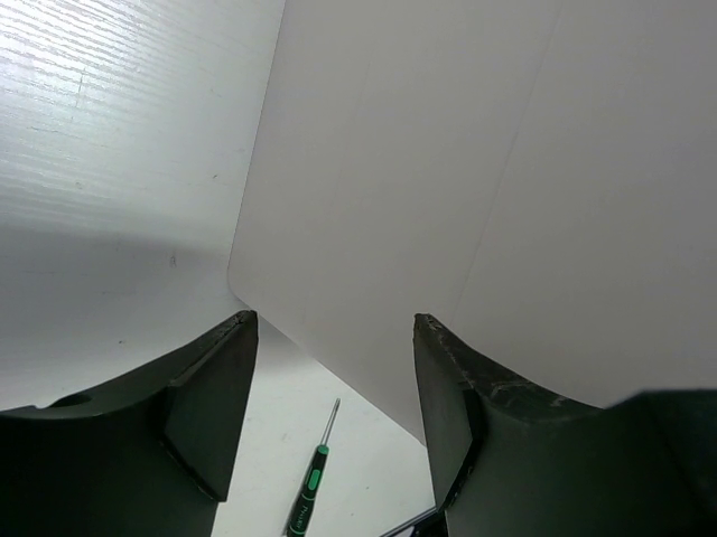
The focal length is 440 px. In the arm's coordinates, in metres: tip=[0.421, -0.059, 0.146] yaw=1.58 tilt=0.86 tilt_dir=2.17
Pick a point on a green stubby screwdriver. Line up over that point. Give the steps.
Green stubby screwdriver: at (299, 517)
Spot straight below the gripper: (171, 226)
Error right in the image ≈ 0.064 m
Error up in the image ≈ -0.303 m
Image right, in the arm's axes = (cos(yaw), sin(yaw)) = (cos(1.58), sin(1.58)) = (-0.009, 1.000)
Image up, in the arm's axes = (-sin(yaw), cos(yaw)) = (-1.000, -0.009)
Move = error right × image right + error up × image up = 0.064 × (-0.009, 1.000) + (-0.303) × (-1.000, -0.009) = (0.302, 0.067) m
Goal = tip + move = (0.421, -0.059) + (0.302, 0.067) = (0.723, 0.008) m
Length of the move = √(0.302² + 0.067²) = 0.309 m
Lined up to begin with (within 0.02 m)? 0.309 ≥ 0.02, so no
